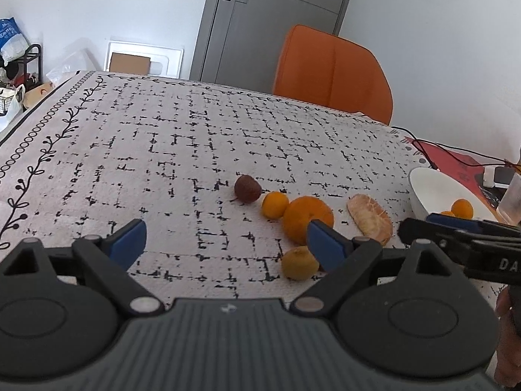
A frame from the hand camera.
How far are the yellowish fruit located at 299,263 and the small mandarin located at 274,205 from each other? Tell me briefly.
Close to 63 mm.
how wide the dark round fruit located at 247,189 is? Tell me briefly.
It's about 24 mm across.
Of the dark round fruit located at 247,189 and the yellowish fruit located at 299,263, which one is farther from the camera? Tell me briefly.
Looks like the dark round fruit.
Farther one, the tabletop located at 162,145 or the small mandarin? Tell me briefly.
The tabletop.
